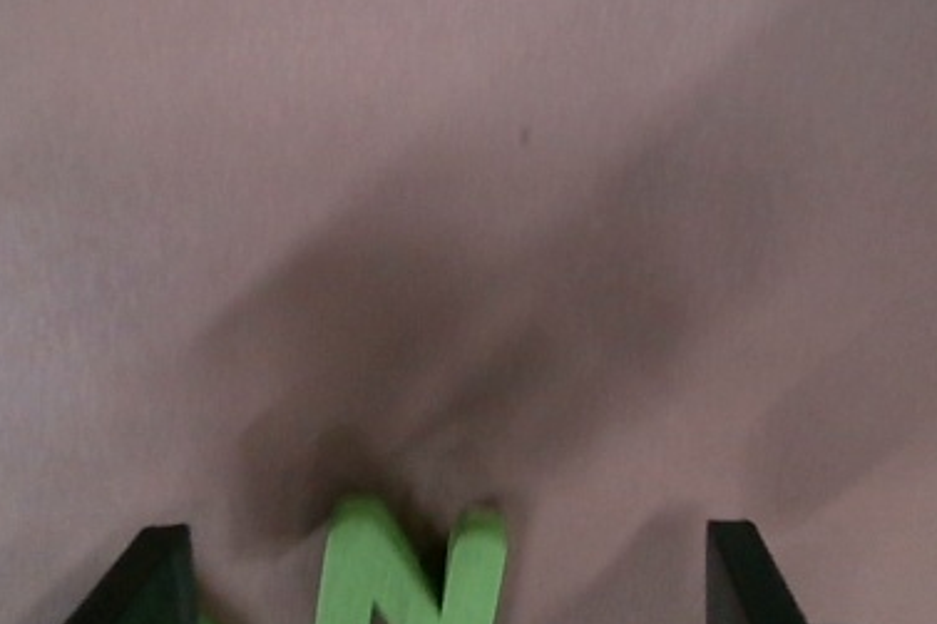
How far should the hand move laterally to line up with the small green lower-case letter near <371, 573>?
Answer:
Close to 0.5 inches left.
